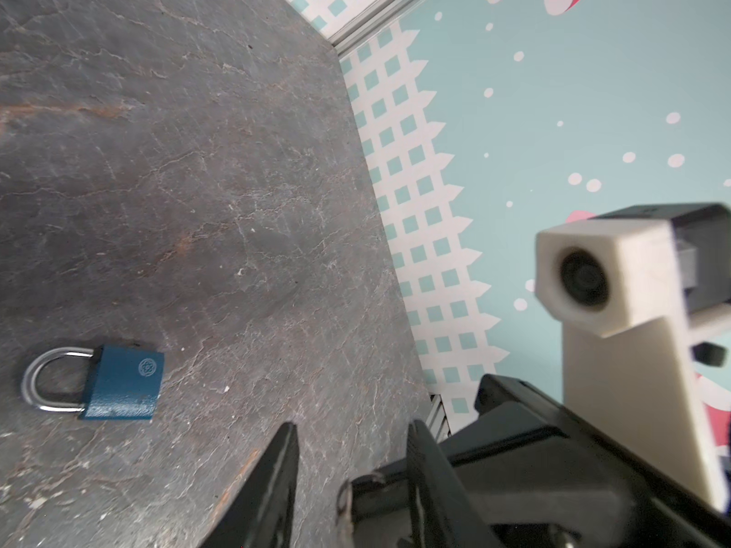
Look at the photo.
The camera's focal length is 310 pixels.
between the spot at (474, 244) and the blue padlock located at (122, 384) which is further from camera
1) the spot at (474, 244)
2) the blue padlock located at (122, 384)
1
Compared with the spot at (399, 127), is the spot at (67, 148) farther from the camera?
1) No
2) Yes
1
I'd like the distance from the camera to the spot at (663, 374).
1) 5.1 cm
2) 9.9 cm
3) 2.7 cm
4) 19.1 cm
2
Between the spot at (356, 352) and the blue padlock located at (122, 384), how far is it?
1) 19.4 cm
2) 28.3 cm
2
The spot at (261, 367) and the spot at (336, 57): which one is nearer to the camera?
1) the spot at (261, 367)
2) the spot at (336, 57)
1
